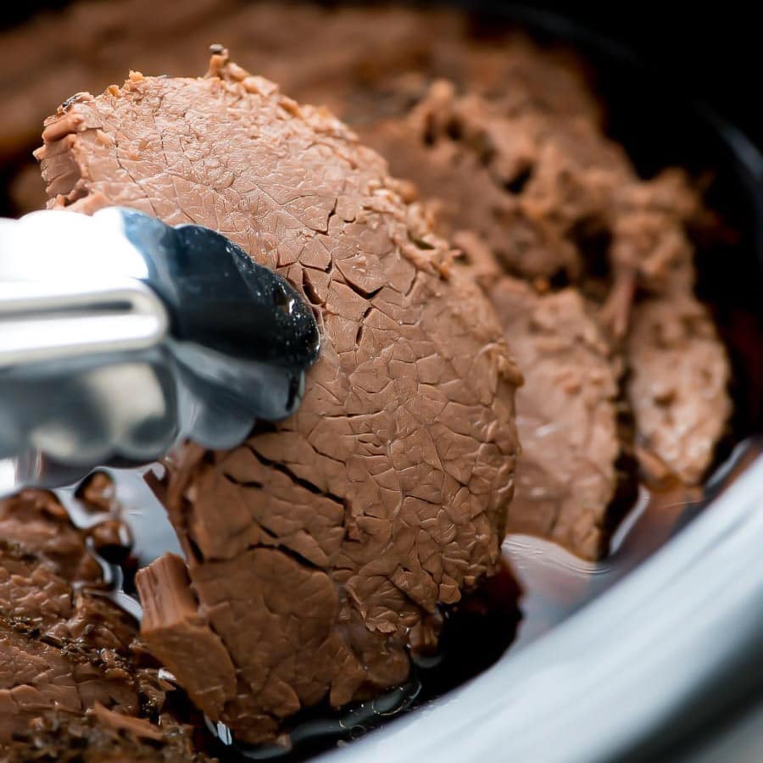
Looking through the camera, the thick beef slice at <364, 417> is about 22 centimetres away.
